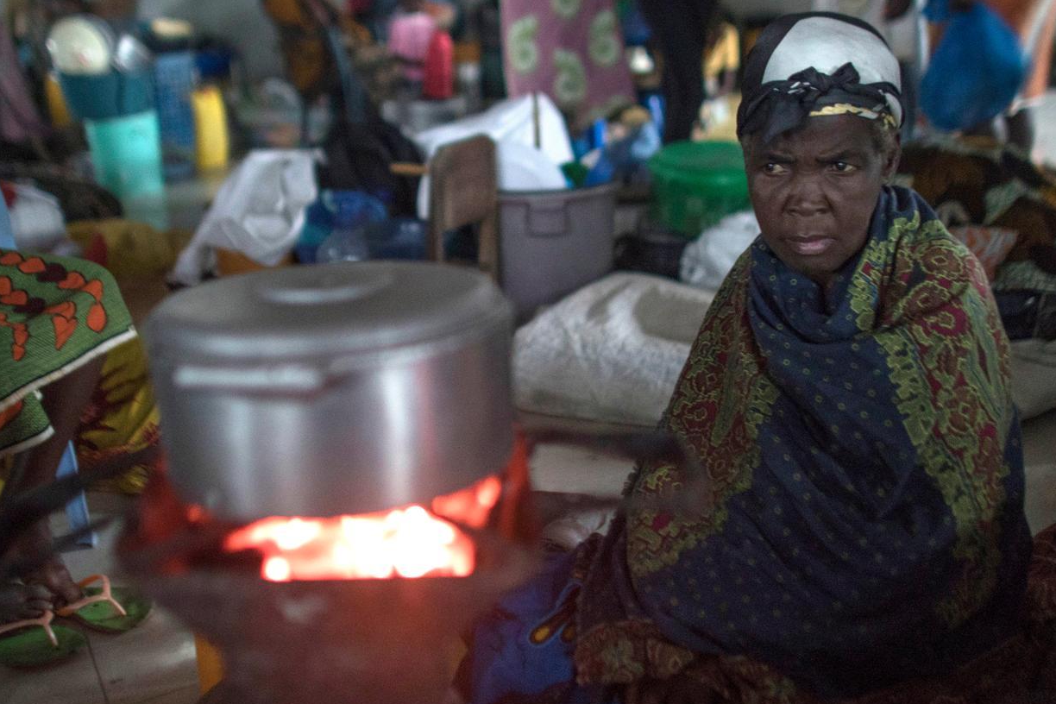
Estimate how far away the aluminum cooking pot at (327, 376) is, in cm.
83.8
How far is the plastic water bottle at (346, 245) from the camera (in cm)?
363.3
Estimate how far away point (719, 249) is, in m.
3.479
